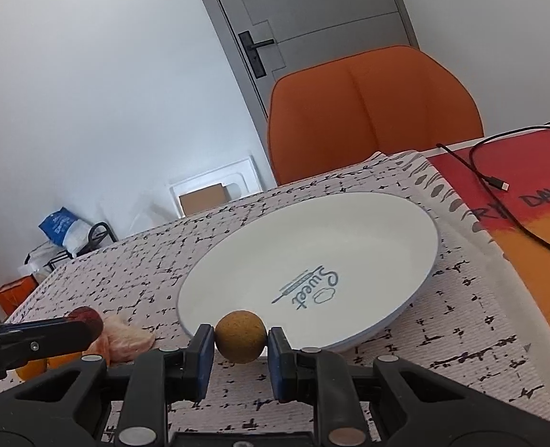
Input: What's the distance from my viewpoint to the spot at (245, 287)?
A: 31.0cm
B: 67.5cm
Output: A: 31.0cm
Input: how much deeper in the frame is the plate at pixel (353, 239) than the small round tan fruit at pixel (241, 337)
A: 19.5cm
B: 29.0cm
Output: A: 19.5cm
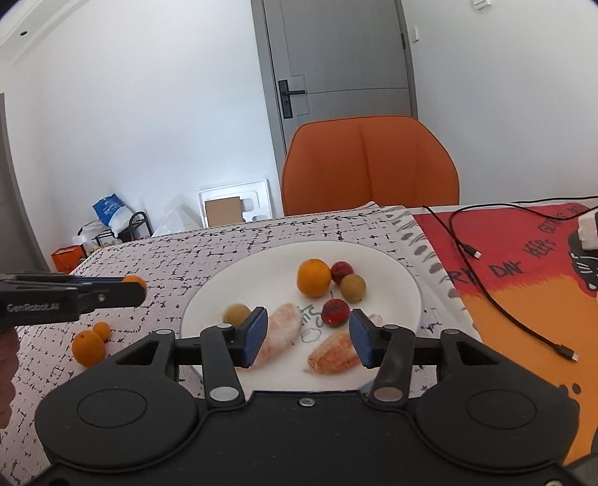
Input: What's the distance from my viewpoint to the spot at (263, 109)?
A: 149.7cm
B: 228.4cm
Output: A: 149.7cm
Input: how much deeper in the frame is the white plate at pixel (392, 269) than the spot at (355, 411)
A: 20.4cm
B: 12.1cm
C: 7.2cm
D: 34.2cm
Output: A: 20.4cm
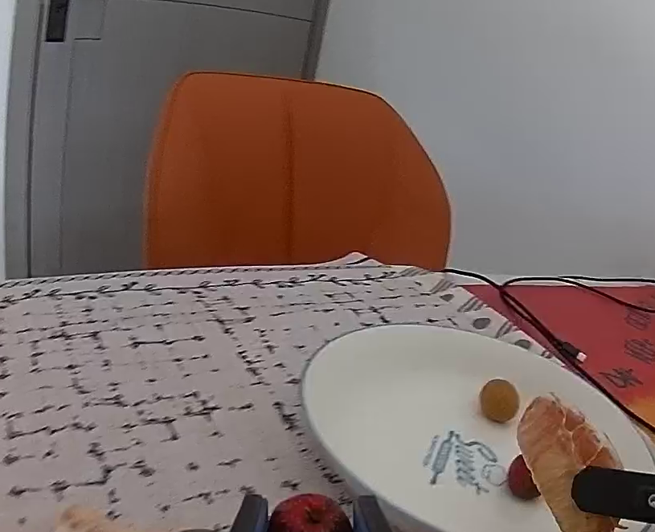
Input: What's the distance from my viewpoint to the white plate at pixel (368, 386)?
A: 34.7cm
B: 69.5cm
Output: A: 34.7cm
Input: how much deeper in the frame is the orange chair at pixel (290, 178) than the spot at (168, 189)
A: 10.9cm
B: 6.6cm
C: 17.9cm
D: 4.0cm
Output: C: 17.9cm
